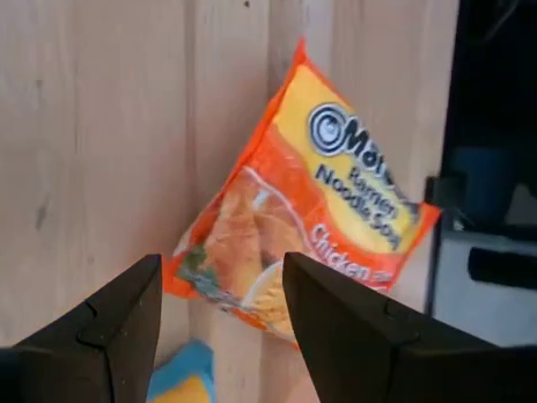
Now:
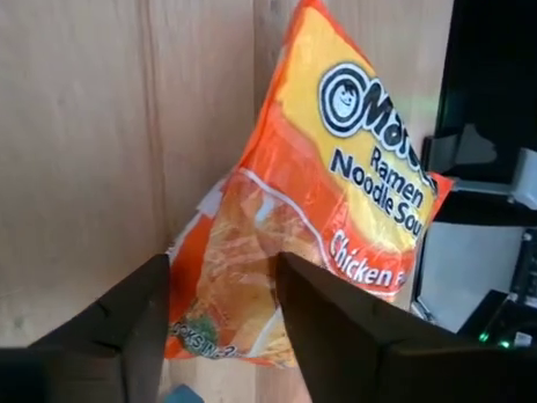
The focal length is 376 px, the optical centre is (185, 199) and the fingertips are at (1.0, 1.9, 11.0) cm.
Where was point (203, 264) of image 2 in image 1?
[213, 229]
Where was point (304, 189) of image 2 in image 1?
[292, 188]
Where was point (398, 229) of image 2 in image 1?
[375, 234]
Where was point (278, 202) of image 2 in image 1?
[270, 193]
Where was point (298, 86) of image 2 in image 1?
[290, 115]
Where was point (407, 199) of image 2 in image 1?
[383, 211]
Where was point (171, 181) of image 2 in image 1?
[200, 173]
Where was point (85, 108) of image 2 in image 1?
[145, 121]
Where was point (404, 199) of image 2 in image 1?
[380, 210]
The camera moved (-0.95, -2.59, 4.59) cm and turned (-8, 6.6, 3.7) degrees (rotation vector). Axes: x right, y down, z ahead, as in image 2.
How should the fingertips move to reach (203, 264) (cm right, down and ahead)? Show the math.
In image 1: (213, 229)
Lens distortion: small
With the camera's turn undone = (213, 229) rotated by (8, -6.6, -3.7) degrees = (170, 176)
Shift in y = 176 − 264 = -88 px
Pixels from centre = 176 − 199 = -23 px
Depth = (focal length × move down − pixels from centre × move ahead) / shift = (376 × (-2.59) − (-23) × 4.59) / (-88) = (-973.84 − (-105.57)) / (-88) = -868.27 / (-88) = 9.9 cm
Right of the camera = (x − centre x) × depth / focal length = (203 − 185) × 9.9 / 376 = 0.5 cm
Down from the camera = (y − centre y) × depth / focal length = (264 − 199) × 9.9 / 376 = 1.7 cm
From the fingertips = (right, down, depth) − fingertips = (0.5, 1.7, 9.9) − (1.0, 1.9, 11.0) = (-0.5, -0.2, -1.1) cm
Between the fingers? yes
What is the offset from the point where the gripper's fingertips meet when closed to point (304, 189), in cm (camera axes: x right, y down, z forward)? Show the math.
In image 1: (292, 188)
Lens distortion: small
With the camera's turn undone = (292, 188) rotated by (8, -6.6, -3.7) degrees = (245, 130)
Shift in x = 245 − 304 = -59 px
Pixels from centre = 245 − 185 = 60 px
Depth = (focal length × move right − pixels from centre × move ahead) / shift = (376 × (-0.95) − 60 × 4.59) / (-59) = (-357.2 − 275.4) / (-59) = -632.6 / (-59) = 10.7 cm
Right of the camera = (x − centre x) × depth / focal length = (304 − 185) × 10.7 / 376 = 3.4 cm
Down from the camera = (y − centre y) × depth / focal length = (189 − 199) × 10.7 / 376 = -0.3 cm
From the fingertips = (right, down, depth) − fingertips = (3.4, -0.3, 10.7) − (1.0, 1.9, 11.0) = (2.4, -2.2, -0.3) cm
Between the fingers? no
